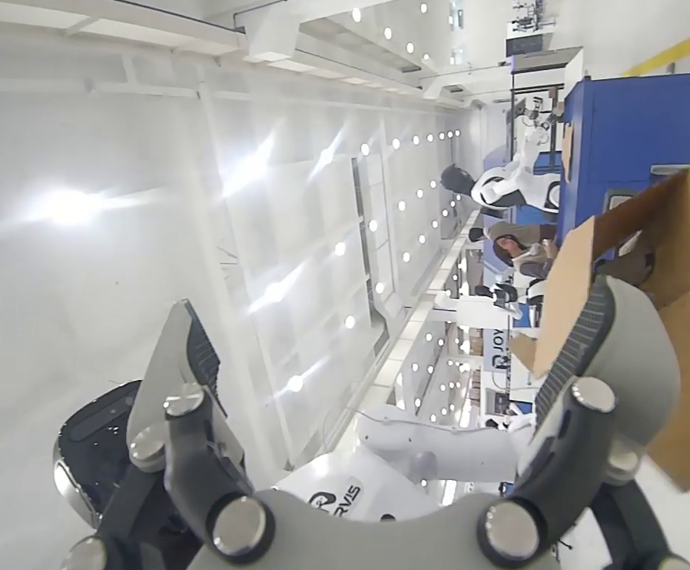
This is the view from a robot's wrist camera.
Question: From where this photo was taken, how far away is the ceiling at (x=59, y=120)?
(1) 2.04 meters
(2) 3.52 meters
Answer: 2

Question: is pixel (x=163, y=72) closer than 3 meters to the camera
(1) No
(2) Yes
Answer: 1

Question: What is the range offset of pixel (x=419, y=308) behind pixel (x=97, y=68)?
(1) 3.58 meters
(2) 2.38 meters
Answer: 1

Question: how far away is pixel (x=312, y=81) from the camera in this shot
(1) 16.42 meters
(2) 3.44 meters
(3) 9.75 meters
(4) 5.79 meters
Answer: 4

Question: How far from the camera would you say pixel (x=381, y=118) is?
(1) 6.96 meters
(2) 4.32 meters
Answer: 1

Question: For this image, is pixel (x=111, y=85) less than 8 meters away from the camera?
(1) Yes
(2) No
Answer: 1

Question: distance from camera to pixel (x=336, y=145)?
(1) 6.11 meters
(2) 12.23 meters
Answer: 1

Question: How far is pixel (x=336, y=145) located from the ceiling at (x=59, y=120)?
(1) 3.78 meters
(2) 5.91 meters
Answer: 1

